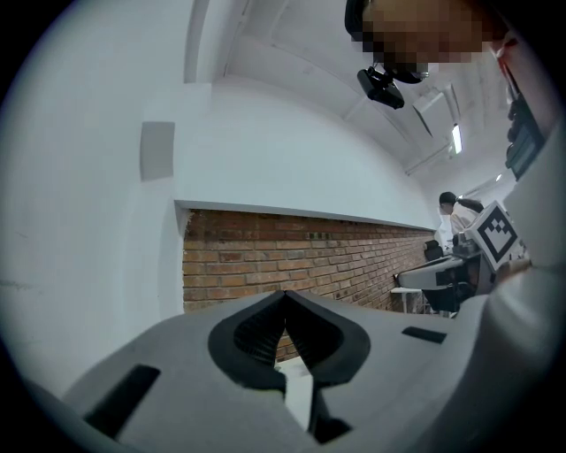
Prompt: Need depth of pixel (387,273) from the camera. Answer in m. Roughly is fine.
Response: I'd estimate 1.09 m.

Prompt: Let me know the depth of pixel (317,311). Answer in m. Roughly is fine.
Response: 0.07 m from the camera.

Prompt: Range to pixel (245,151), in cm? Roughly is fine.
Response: Around 67 cm.

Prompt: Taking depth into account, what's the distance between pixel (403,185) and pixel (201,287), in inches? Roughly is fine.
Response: About 122 in.

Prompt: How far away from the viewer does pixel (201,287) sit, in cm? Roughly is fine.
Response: 52 cm from the camera.

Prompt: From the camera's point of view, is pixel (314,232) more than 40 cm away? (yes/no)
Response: Yes

